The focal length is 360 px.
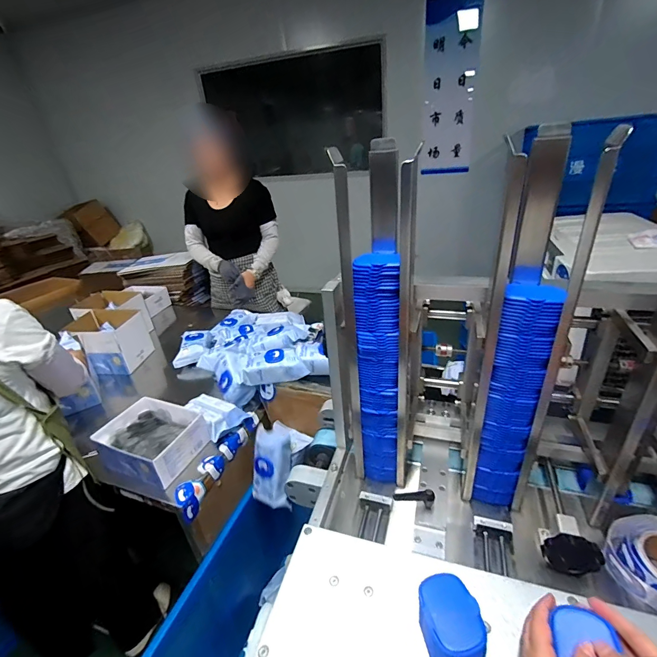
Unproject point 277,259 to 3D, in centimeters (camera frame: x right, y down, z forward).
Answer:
(-26.5, -35.7, 183.1)

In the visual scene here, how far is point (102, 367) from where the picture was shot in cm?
144.3

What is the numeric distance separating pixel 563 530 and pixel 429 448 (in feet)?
0.78

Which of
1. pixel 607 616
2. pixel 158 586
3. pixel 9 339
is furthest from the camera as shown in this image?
pixel 158 586

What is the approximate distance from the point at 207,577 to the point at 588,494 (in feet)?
3.31

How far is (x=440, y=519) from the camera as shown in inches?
22.61

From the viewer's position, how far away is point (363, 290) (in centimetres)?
51.3

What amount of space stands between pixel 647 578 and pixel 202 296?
6.929 ft

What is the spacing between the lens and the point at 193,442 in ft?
3.42

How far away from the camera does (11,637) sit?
119.2 cm

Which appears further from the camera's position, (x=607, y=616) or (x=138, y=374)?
(x=138, y=374)

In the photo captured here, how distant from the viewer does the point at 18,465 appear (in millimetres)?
845

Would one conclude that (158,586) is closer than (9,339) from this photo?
No

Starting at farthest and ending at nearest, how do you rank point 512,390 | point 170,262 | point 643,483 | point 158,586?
point 170,262, point 158,586, point 643,483, point 512,390

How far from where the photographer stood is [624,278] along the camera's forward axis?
984 mm

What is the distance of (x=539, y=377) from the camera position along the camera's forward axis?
496 mm

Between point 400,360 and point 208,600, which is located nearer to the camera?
point 400,360

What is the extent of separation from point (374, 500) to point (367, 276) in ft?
1.35

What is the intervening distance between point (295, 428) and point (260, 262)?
0.88m

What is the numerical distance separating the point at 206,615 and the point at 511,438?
40.64 inches

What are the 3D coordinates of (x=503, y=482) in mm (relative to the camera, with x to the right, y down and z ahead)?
(293, 259, 597)

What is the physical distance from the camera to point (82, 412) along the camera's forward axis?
1258 millimetres

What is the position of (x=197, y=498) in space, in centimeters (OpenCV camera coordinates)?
(-34.9, 45.5, 95.1)
